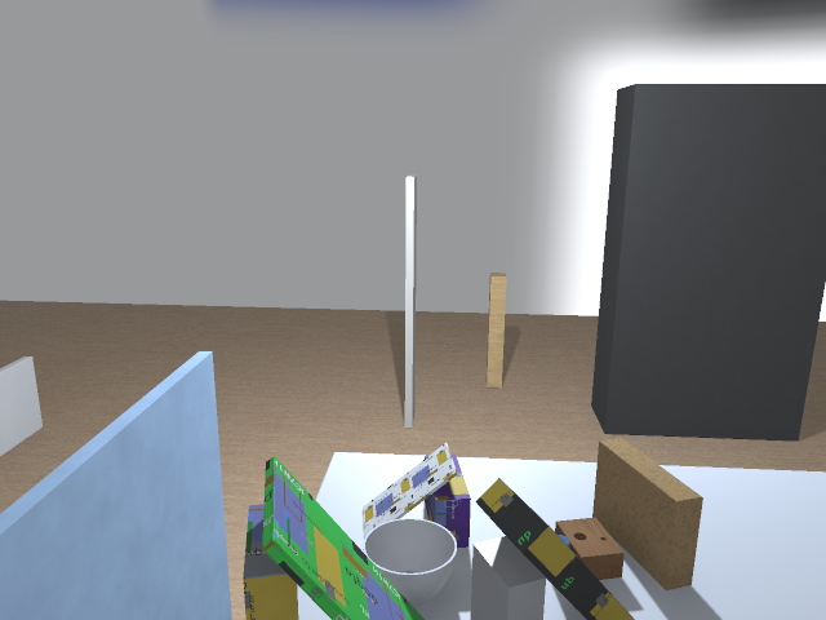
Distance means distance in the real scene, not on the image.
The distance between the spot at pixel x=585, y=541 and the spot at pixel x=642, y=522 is 2.6 inches.
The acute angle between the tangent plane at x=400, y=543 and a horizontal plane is 69 deg.
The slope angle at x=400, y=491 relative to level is 39 deg.
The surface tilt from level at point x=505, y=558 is 0 deg.
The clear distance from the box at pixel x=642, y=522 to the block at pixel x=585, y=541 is 0.9 inches.
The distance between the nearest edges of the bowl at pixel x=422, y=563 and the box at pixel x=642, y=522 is 8.2 inches.
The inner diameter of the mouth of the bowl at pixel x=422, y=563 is 3.6 inches.
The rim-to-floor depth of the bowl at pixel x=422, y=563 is 2.0 inches.
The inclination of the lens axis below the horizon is 15 deg.
